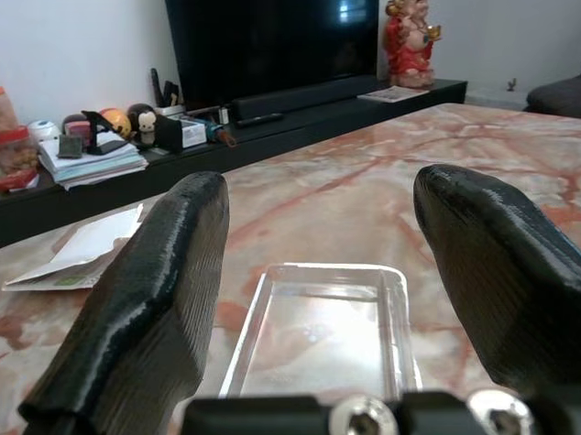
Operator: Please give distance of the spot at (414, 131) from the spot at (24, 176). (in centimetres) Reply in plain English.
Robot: As the crow flies, the spot at (414, 131) to the spot at (24, 176) is 97.4 cm.
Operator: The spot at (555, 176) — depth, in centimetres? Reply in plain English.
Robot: Seen from the camera, the spot at (555, 176) lies at a depth of 46.6 cm.
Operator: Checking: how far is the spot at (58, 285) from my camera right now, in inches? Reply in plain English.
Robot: From where the picture was taken, the spot at (58, 285) is about 12.6 in away.
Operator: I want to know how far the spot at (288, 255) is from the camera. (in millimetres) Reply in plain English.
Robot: Along the camera's viewing axis, the spot at (288, 255) is 350 mm out.
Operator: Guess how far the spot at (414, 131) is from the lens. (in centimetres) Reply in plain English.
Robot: The spot at (414, 131) is at a depth of 67.8 cm.
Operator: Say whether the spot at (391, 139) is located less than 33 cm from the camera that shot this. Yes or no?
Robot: no
